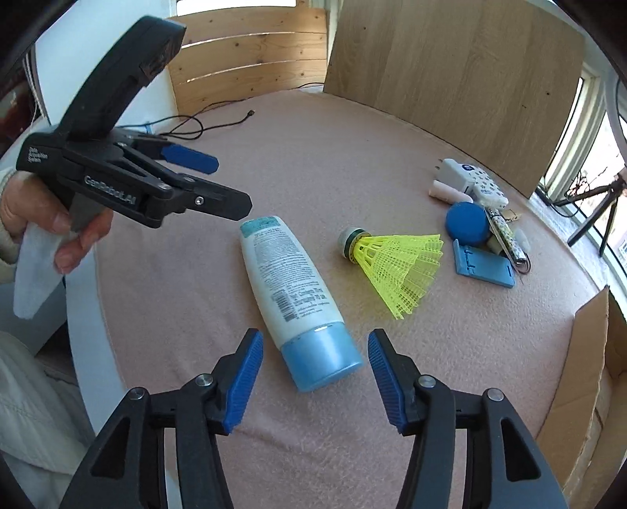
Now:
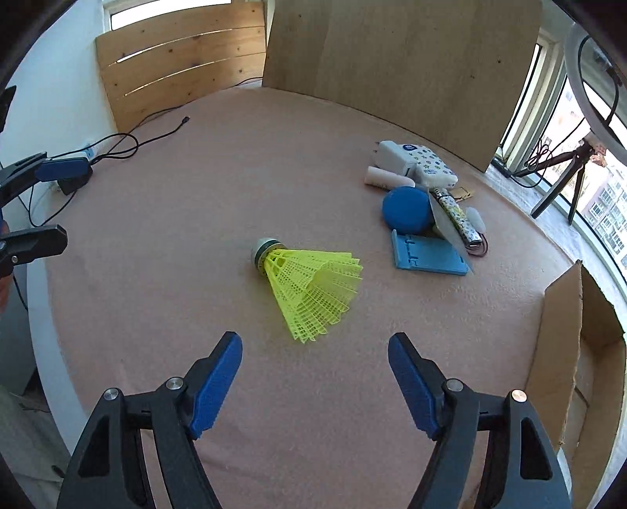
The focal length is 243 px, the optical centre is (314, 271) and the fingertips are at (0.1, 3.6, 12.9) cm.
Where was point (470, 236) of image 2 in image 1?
[517, 254]
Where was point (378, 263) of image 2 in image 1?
[442, 267]
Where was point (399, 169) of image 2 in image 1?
[460, 186]
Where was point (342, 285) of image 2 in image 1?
[424, 272]
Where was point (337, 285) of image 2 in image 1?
[419, 272]
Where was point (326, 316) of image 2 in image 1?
[407, 301]
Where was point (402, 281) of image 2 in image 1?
[461, 285]
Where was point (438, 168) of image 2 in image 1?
[492, 189]
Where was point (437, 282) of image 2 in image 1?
[489, 291]
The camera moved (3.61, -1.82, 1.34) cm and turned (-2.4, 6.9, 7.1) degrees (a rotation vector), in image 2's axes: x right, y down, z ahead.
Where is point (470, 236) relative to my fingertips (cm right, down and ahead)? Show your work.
Match in image 1: (517, 254)
Lens distortion: too large to triangulate
Estimated depth ~ 20.6 cm
Right of the camera ~ 15.7 cm
Down from the camera ~ -3.5 cm
From the fingertips = (right, down, depth) - fingertips = (15.7, -3.5, 20.6) - (0.1, 3.6, 12.9) = (15.6, -7.1, 7.7) cm
Would closing now pinch that exact spot? no
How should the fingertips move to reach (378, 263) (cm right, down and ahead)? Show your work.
Match in image 1: (442, 267)
Lens distortion: too large to triangulate
Estimated depth ~ 19.6 cm
Right of the camera = (x - centre x) * depth / focal length = (378 - 314) * 19.6 / 243 = 5.2 cm
Down from the camera = (y - centre y) * depth / focal length = (263 - 271) * 19.6 / 243 = -0.6 cm
From the fingertips = (right, down, depth) - fingertips = (5.2, -0.6, 19.6) - (0.1, 3.6, 12.9) = (5.1, -4.2, 6.7) cm
Would closing now pinch that exact spot? no
